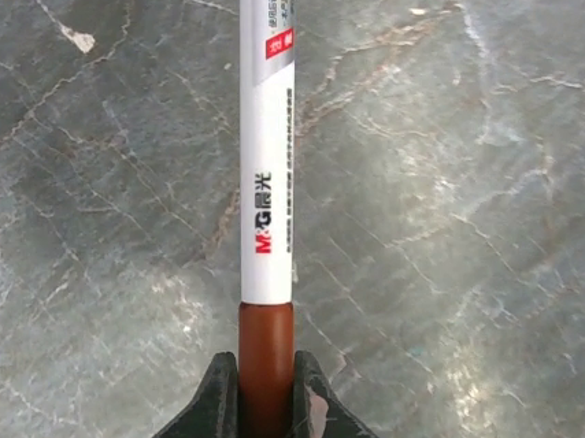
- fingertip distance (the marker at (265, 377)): 3.5 centimetres
